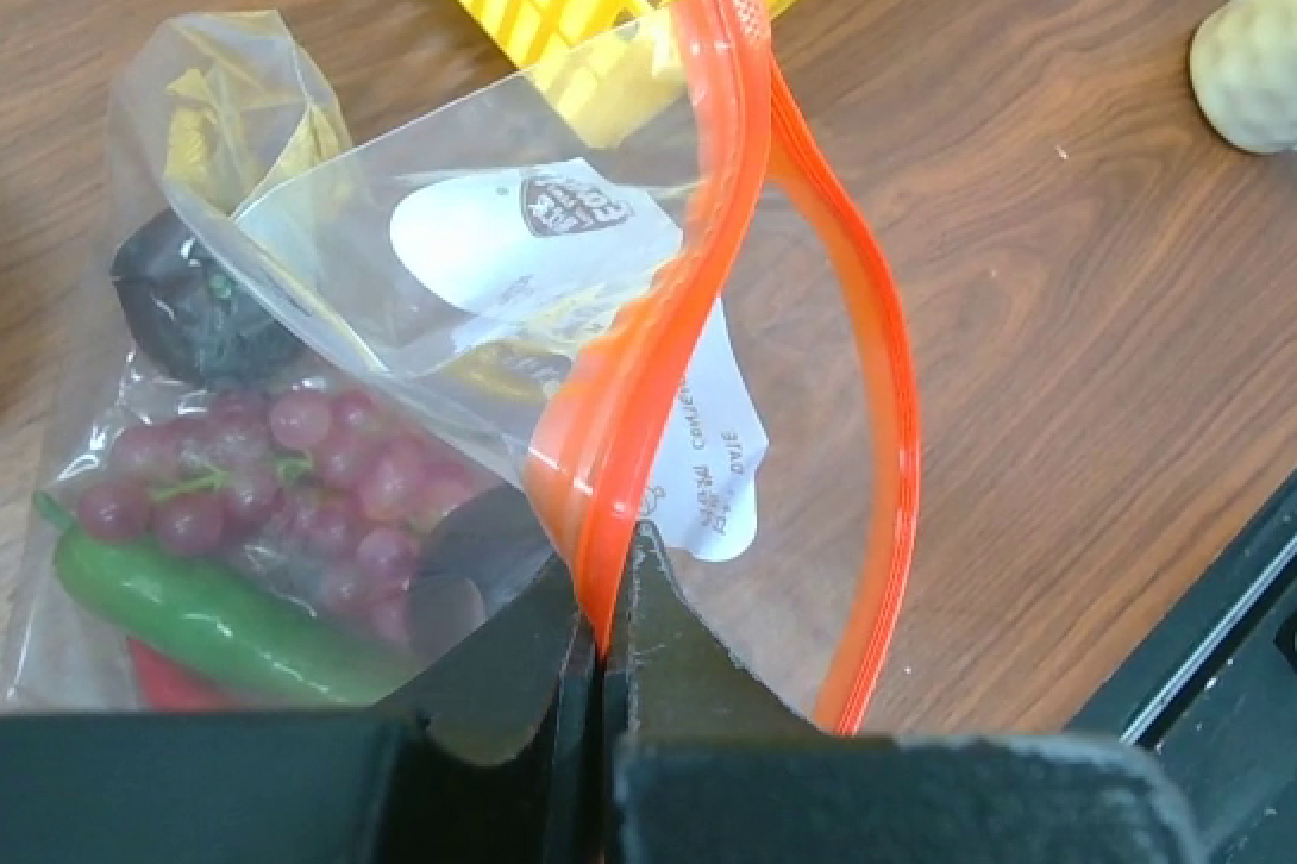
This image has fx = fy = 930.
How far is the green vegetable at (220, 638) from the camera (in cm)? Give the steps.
True size ≈ 3.0 cm
Endpoints: (203, 674), (249, 583)
Size in the image = √((249 − 203)² + (674 − 583)²) = 102 px
Distance from the camera = focal length × true size ÷ size in the image = 930 × 3.0 ÷ 102 = 27.4 cm
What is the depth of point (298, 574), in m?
0.271
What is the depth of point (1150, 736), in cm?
41.8
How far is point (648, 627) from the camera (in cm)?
9.6
